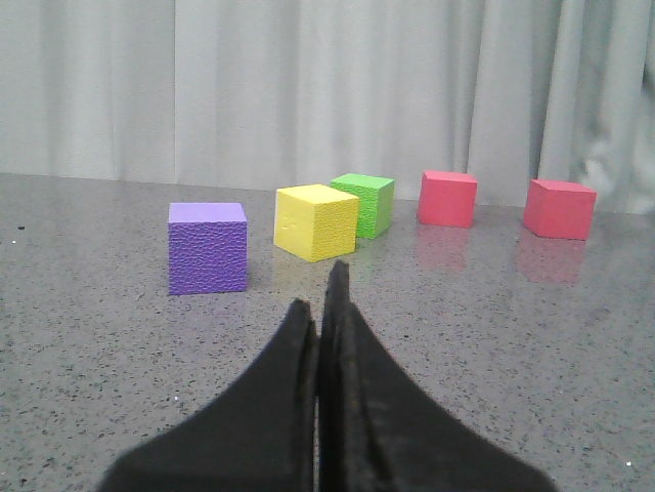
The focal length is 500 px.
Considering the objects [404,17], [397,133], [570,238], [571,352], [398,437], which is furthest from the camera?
[397,133]

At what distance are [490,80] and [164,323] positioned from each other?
564mm

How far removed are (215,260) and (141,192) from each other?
356 mm

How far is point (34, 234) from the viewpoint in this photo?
0.51m

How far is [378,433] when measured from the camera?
66 mm

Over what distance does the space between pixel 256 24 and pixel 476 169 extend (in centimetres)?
38.2

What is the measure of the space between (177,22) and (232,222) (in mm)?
435

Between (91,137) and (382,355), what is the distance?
762 mm

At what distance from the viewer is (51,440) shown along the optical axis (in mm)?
239

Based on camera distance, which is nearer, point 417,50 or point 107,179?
point 417,50

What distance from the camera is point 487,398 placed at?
29.4 centimetres

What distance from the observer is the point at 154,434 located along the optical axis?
0.25 m

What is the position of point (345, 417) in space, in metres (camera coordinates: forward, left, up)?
(0.078, -0.003, -0.030)

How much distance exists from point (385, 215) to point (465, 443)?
20.99 inches

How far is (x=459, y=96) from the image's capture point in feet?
2.42

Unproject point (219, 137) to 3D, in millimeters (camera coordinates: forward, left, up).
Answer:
(745, 161, 126)

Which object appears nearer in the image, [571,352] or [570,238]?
[571,352]

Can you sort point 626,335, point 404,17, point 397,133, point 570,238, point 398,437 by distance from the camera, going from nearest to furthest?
point 398,437 < point 626,335 < point 570,238 < point 404,17 < point 397,133

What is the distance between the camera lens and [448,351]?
34.2 cm

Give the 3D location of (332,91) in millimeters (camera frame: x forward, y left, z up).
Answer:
(734, -5, 192)

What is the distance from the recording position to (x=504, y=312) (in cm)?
40.6

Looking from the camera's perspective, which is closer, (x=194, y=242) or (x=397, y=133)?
(x=194, y=242)

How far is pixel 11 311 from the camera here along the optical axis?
1.167ft
